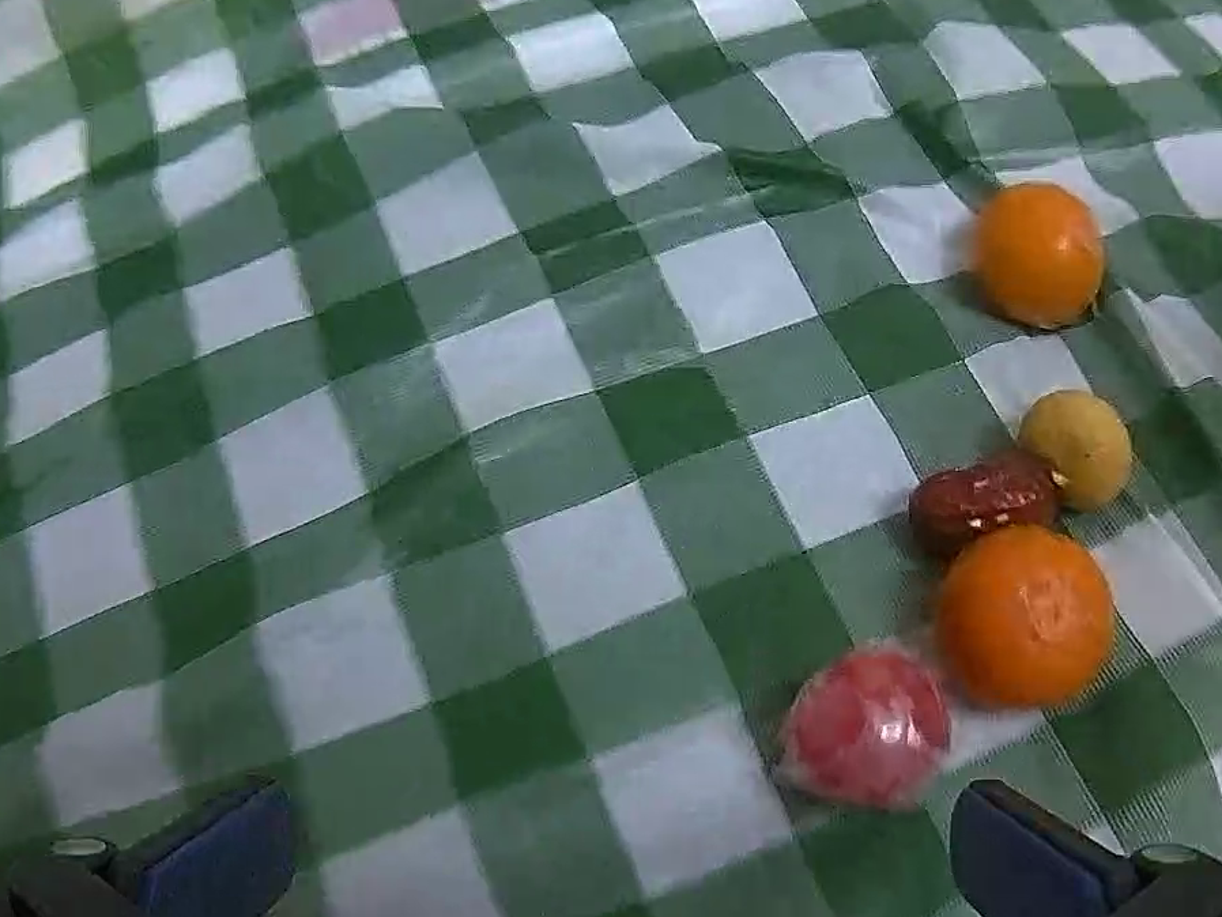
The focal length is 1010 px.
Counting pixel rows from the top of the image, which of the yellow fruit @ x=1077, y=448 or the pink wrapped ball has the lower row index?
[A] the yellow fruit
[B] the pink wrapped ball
[A] the yellow fruit
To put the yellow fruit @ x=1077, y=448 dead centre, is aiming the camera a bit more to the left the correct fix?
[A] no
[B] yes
[A] no
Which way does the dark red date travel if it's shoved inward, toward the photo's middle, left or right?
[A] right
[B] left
[B] left
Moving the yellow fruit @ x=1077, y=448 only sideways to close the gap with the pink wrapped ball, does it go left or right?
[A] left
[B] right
[A] left
